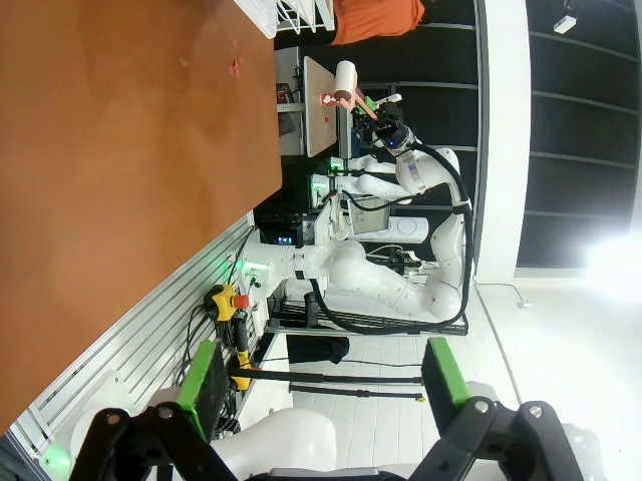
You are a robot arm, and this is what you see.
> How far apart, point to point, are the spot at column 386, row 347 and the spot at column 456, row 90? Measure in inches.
117.7 inches.
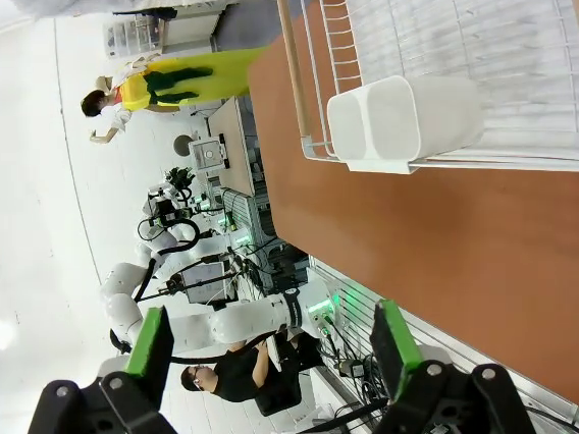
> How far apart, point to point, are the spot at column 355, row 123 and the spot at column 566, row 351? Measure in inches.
13.7 inches.
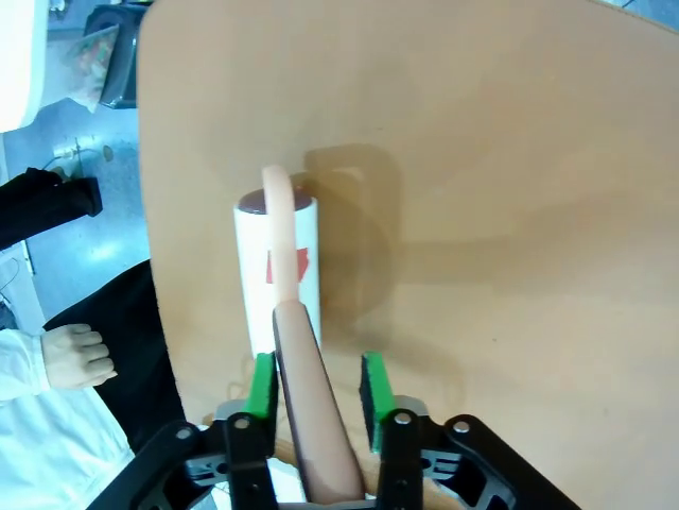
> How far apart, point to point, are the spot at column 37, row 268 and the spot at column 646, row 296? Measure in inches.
106.1 inches.
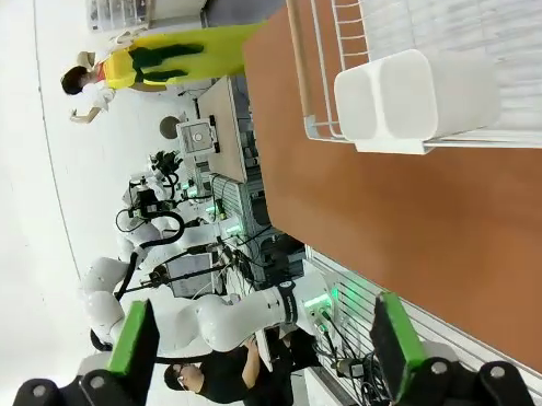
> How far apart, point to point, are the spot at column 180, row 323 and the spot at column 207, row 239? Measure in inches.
49.5 inches.
